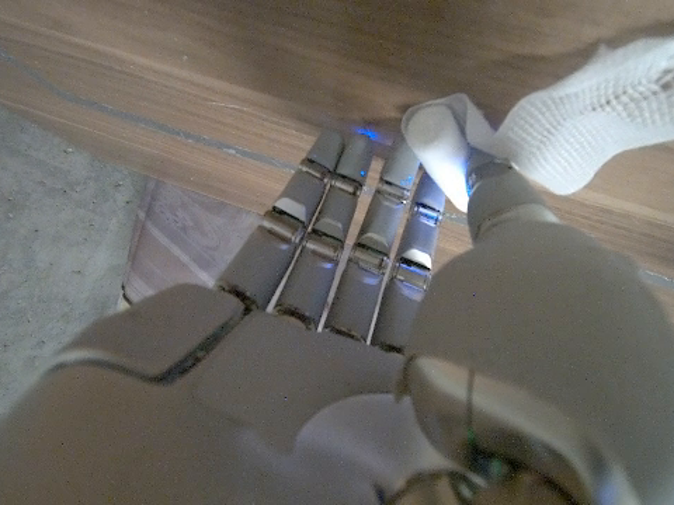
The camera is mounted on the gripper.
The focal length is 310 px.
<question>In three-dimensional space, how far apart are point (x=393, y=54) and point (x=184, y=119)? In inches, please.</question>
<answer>7.3</answer>
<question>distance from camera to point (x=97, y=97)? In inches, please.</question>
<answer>10.3</answer>
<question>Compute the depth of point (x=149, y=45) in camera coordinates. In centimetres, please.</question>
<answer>15.9</answer>
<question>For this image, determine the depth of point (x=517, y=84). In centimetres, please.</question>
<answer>9.5</answer>
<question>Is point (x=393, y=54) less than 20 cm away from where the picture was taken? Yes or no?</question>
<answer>yes</answer>
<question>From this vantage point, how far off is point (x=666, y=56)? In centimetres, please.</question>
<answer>6.8</answer>
